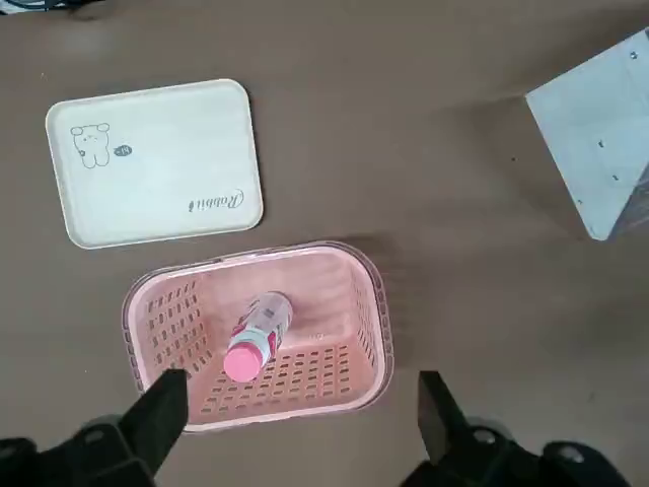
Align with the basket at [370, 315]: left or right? Right.
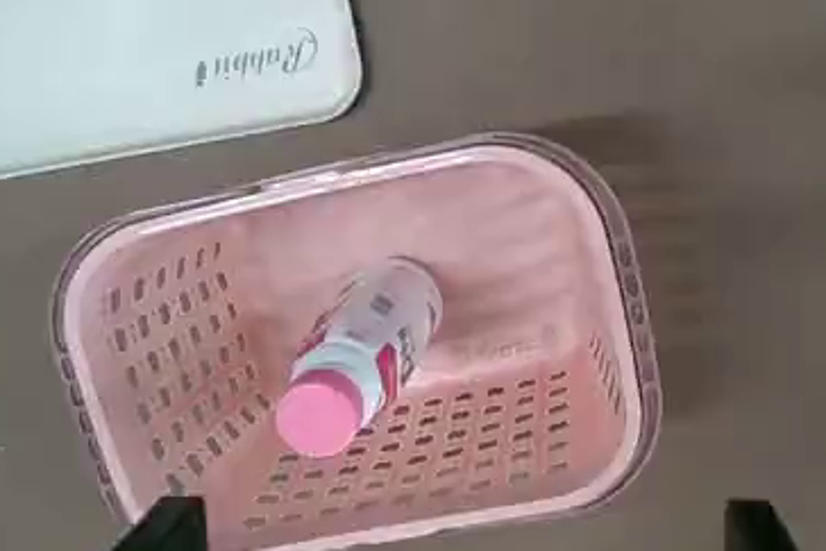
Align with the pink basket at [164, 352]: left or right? Left.
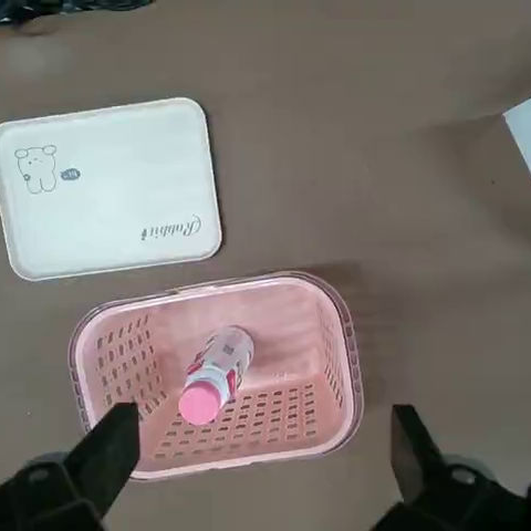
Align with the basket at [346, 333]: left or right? Right.
